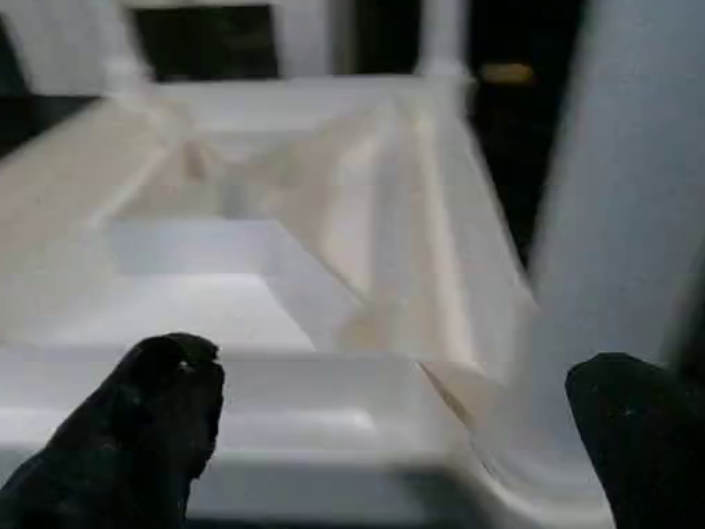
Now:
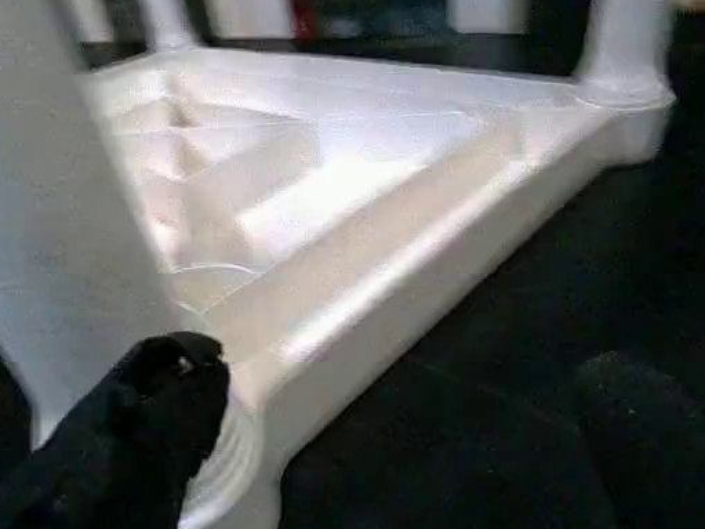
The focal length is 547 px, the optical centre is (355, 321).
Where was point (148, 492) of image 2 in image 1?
on the gripper
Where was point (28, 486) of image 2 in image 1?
on the gripper
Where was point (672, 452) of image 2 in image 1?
on the gripper
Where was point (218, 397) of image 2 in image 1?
on the gripper
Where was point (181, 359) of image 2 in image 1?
on the gripper
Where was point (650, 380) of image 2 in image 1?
on the gripper
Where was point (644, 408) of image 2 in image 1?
on the gripper
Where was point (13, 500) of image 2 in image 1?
on the gripper
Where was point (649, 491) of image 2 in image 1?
on the gripper
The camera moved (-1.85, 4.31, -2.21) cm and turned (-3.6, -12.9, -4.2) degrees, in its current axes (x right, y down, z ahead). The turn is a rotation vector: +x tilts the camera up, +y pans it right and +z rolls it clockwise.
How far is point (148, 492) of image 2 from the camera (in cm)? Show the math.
In image 1: it moves with the camera, so can't triangulate
Estimated depth: about 7.4 cm
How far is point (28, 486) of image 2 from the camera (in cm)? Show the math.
In image 1: it moves with the camera, so can't triangulate
Estimated depth: about 6.2 cm
